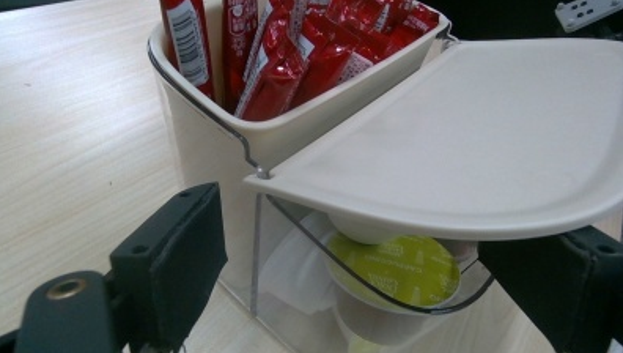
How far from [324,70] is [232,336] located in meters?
0.15

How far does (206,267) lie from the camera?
0.277ft

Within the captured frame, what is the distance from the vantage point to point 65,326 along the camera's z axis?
0.05m

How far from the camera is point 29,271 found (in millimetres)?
193

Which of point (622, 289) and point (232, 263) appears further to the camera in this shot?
point (232, 263)

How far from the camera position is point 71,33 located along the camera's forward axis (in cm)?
35.6

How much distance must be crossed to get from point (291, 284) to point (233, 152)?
0.07 m

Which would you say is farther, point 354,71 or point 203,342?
point 203,342

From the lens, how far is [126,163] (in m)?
0.26

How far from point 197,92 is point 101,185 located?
0.17 metres

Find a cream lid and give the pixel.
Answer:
(490, 141)

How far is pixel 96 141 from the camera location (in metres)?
0.27

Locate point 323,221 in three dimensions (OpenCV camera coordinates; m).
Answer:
(0.005, 0.019, 0.148)

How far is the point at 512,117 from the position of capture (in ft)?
0.41

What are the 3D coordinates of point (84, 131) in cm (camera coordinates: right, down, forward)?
(-17.8, -3.5, 27.0)

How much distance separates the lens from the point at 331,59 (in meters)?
0.12

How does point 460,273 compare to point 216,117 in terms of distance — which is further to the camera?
point 460,273

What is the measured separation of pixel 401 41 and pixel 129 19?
1.143ft
